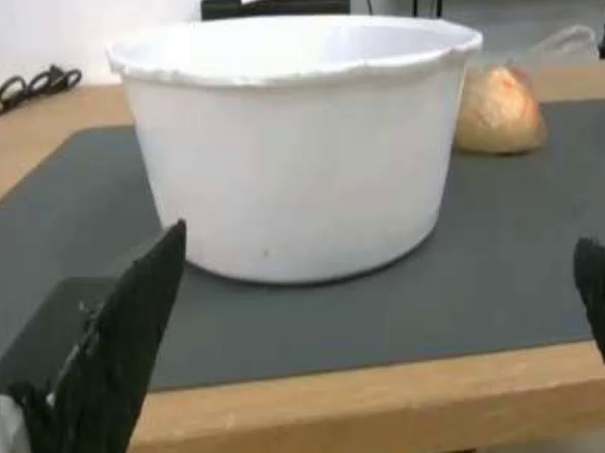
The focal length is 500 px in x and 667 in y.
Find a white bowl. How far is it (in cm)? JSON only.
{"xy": [296, 134], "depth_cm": 25.1}
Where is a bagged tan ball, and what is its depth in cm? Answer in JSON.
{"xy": [500, 120], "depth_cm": 44.7}
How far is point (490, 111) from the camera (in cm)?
44.6
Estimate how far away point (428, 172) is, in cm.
30.0
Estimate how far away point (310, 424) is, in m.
0.232
